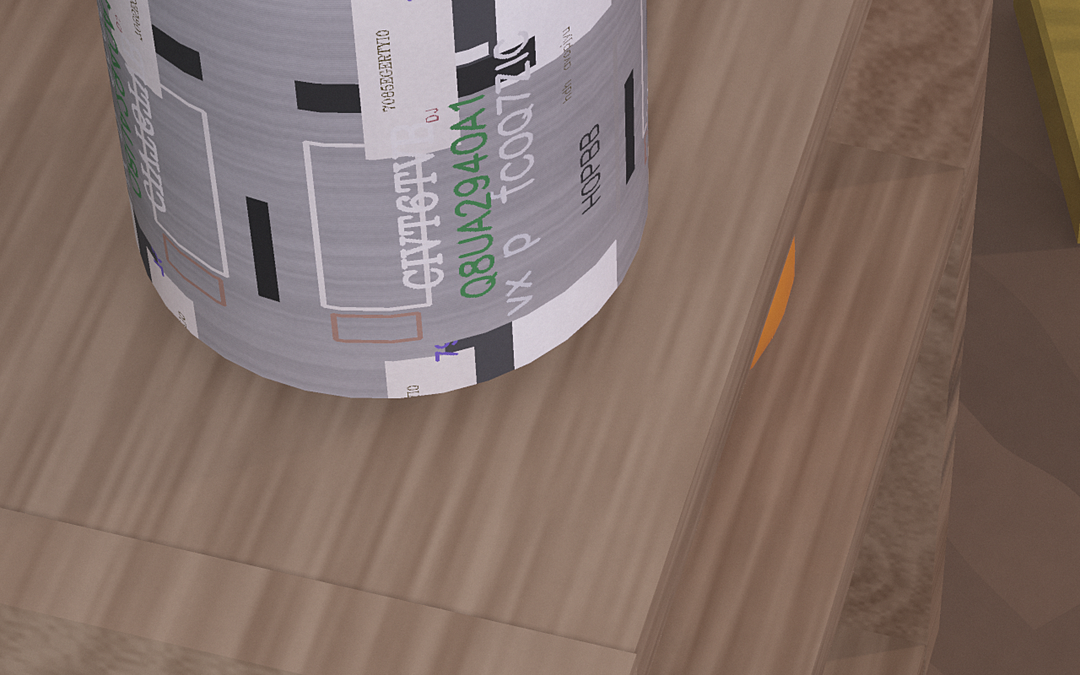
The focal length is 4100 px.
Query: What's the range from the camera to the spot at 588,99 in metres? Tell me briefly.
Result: 0.628 m, roughly.
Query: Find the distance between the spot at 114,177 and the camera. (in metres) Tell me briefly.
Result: It's roughly 0.699 m from the lens.
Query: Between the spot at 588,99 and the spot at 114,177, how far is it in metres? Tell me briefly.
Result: Close to 0.107 m.
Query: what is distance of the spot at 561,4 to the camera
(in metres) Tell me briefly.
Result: I'd say 0.606 m.
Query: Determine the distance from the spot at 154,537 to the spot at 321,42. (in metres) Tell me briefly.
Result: Around 0.099 m.
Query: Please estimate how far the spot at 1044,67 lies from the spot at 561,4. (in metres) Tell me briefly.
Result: It comes to 0.647 m.
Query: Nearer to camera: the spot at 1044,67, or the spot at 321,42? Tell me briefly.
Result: That would be the spot at 321,42.
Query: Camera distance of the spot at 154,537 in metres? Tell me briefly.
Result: Approximately 0.652 m.
